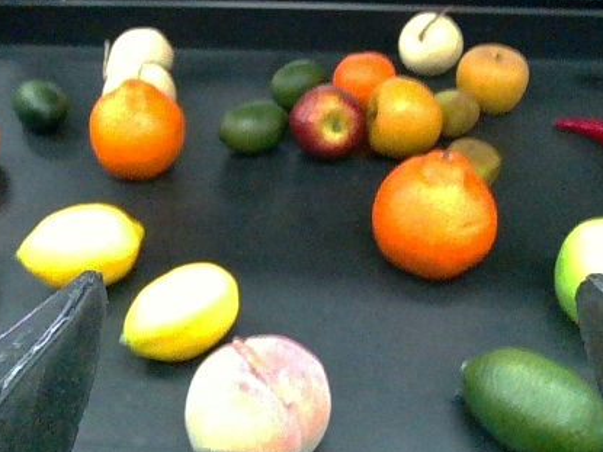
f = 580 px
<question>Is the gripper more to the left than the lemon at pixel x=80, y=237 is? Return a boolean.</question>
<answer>false</answer>
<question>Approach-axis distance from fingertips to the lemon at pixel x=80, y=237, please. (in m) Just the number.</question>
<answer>0.277</answer>
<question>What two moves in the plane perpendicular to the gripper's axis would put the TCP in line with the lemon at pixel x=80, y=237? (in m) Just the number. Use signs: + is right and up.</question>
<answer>(-0.169, -0.200)</answer>
